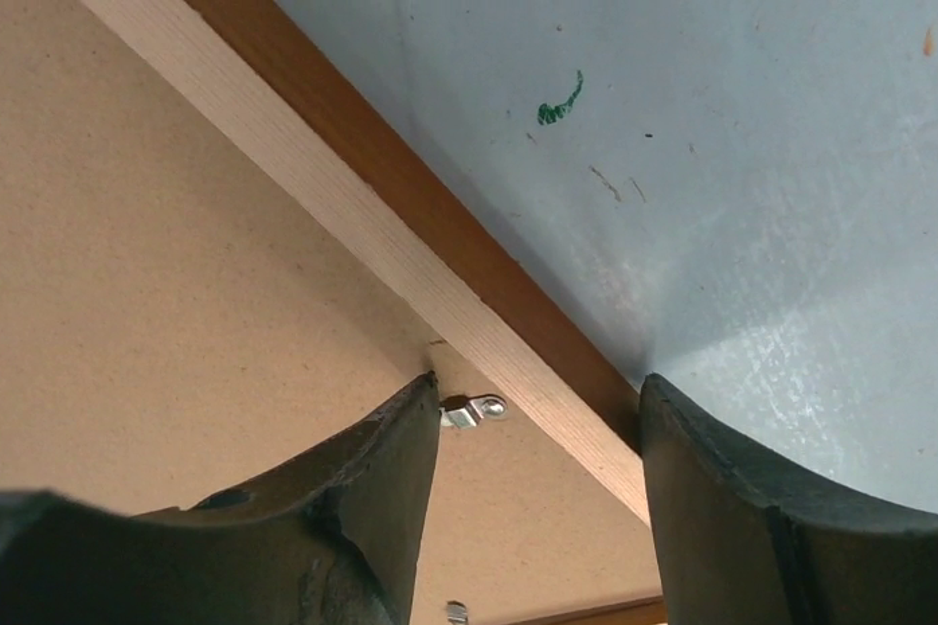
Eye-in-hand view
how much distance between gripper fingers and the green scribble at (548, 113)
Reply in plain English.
From the fingertips, the distance to the green scribble at (548, 113) comes to 69 millimetres.
